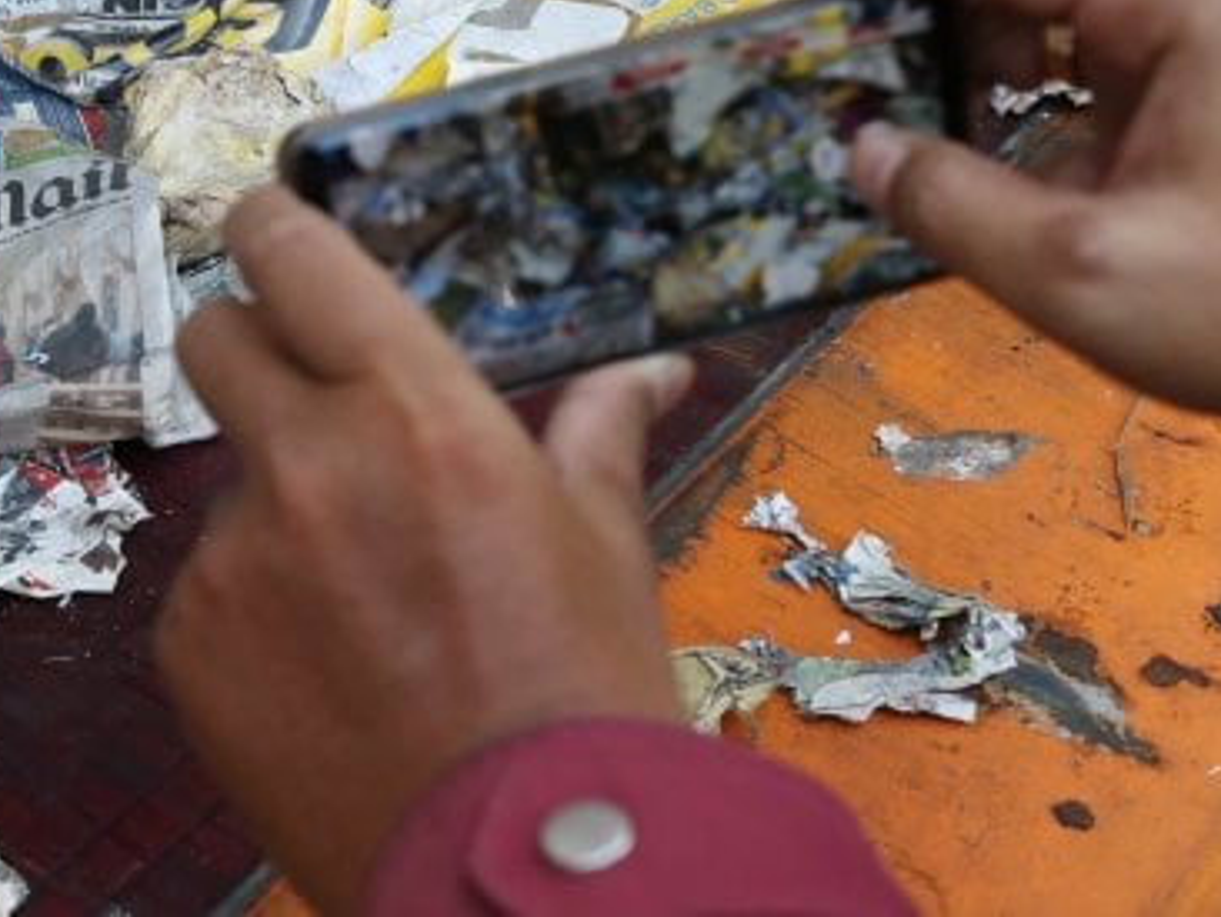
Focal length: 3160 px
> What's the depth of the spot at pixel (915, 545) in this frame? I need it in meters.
1.071 meters
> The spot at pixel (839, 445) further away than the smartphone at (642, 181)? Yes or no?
yes
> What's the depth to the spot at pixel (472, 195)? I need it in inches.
31.4 inches
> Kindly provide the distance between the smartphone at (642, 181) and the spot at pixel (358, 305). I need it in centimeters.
14.1 centimeters
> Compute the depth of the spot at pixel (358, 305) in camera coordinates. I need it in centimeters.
69.7 centimeters
